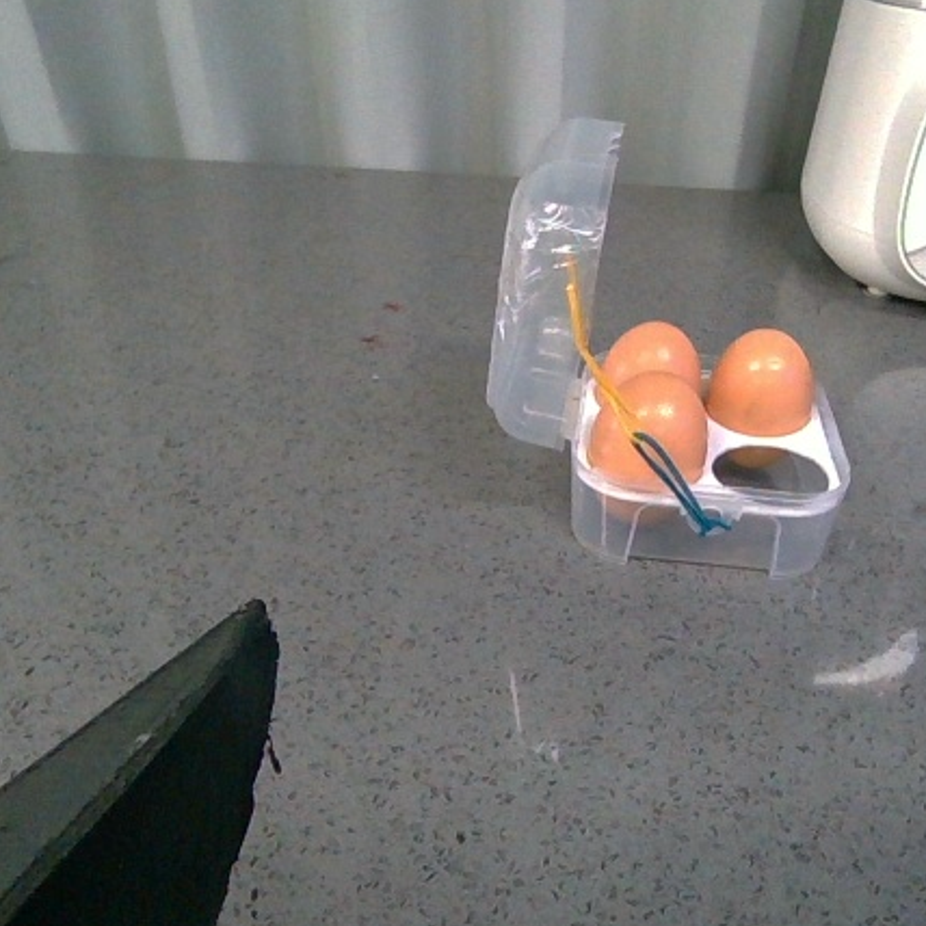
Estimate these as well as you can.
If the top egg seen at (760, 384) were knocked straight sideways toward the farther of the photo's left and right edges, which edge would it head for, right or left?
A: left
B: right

A

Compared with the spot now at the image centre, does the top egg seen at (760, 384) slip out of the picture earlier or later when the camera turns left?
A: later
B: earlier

B

